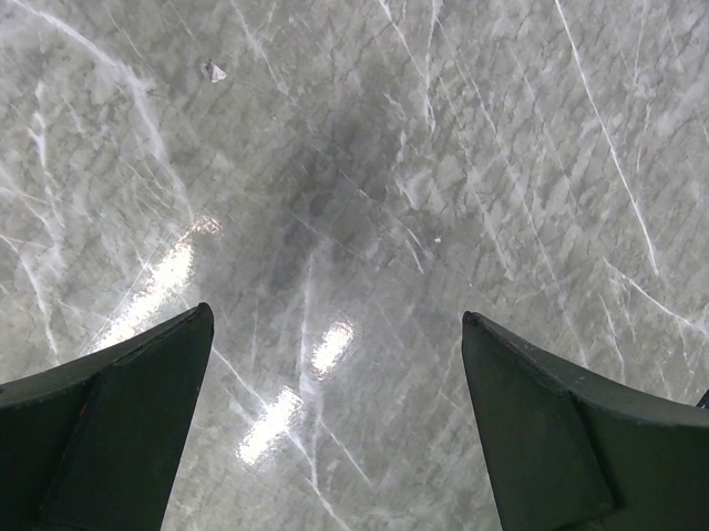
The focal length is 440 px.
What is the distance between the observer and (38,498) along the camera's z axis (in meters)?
0.070

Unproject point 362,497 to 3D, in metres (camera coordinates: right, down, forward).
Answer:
(0.006, 0.150, 0.282)

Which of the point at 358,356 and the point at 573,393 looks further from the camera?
the point at 358,356

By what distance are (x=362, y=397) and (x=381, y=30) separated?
222mm

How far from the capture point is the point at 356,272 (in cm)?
26.3

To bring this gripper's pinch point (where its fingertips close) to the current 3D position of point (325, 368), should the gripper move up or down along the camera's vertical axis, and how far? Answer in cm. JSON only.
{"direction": "down", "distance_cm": 4.4}

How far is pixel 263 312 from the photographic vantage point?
25.4cm

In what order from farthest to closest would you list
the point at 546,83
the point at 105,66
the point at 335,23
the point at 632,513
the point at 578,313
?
the point at 578,313, the point at 546,83, the point at 335,23, the point at 105,66, the point at 632,513

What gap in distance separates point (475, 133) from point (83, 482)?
10.24 inches

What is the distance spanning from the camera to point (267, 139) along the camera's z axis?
24.3 centimetres

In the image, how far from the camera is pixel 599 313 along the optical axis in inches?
12.04

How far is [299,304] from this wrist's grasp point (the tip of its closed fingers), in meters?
0.112

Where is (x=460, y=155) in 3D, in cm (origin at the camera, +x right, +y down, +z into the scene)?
(6.7, -7.0, 26.9)

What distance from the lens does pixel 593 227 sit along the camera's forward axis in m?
0.296

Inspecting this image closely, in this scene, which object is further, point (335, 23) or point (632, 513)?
point (335, 23)

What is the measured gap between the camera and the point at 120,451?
9.1cm

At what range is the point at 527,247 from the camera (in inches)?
11.30

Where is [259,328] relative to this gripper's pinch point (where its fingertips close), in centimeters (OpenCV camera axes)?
(-4.9, 1.7, 10.6)

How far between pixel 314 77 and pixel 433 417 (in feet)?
0.736

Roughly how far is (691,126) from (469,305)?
0.683 ft

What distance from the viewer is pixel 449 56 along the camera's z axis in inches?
10.26

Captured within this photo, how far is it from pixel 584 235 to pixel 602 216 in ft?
0.061

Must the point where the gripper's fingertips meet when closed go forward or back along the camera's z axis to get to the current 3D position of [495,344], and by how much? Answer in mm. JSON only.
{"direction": "back", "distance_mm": 35}

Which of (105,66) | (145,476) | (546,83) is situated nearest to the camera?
(145,476)

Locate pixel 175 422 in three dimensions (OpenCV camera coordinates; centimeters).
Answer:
(-4.9, 4.3, 12.0)

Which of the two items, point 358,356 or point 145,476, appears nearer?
point 145,476

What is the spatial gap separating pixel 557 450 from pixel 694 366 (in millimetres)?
340
